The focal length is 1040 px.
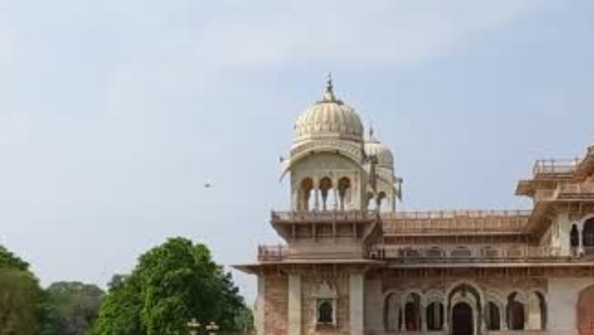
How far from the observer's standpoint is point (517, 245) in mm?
57776

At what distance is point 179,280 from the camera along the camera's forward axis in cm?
5557

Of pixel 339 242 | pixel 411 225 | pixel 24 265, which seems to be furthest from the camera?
pixel 24 265

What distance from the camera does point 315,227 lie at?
158 ft

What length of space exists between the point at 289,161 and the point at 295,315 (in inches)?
282

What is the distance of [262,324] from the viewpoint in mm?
48292

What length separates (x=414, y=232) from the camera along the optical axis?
56960 millimetres

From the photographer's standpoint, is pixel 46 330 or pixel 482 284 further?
pixel 46 330

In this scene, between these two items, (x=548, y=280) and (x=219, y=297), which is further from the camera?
(x=219, y=297)

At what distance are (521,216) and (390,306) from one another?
35.5ft

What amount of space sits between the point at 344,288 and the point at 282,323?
11.0 feet

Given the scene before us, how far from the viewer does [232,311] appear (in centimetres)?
7189

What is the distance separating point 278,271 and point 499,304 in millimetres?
11093

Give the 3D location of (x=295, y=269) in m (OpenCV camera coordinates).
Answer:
(-0.08, 4.69, 47.74)

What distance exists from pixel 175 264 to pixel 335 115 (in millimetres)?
13539

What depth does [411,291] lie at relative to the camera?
50.7 meters

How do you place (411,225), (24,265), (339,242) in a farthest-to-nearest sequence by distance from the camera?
(24,265)
(411,225)
(339,242)

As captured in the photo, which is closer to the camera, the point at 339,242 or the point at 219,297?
the point at 339,242

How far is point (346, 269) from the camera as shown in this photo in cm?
4761

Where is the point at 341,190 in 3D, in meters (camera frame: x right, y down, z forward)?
(2.10, 1.09, 49.39)

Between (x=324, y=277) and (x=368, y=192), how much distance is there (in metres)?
6.17

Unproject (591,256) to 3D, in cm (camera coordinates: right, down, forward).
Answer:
(1382, 417, 4800)

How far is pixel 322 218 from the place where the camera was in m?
47.4
